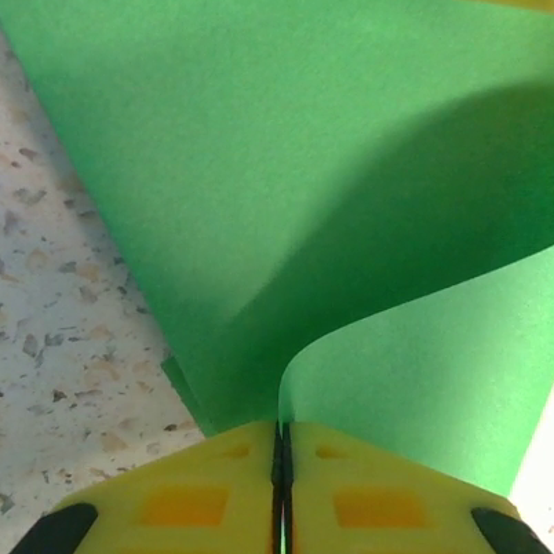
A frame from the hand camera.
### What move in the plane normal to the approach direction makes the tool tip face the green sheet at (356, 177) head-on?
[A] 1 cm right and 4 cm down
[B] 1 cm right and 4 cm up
[B] 1 cm right and 4 cm up

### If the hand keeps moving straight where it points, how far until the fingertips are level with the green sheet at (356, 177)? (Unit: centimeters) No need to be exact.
3 cm

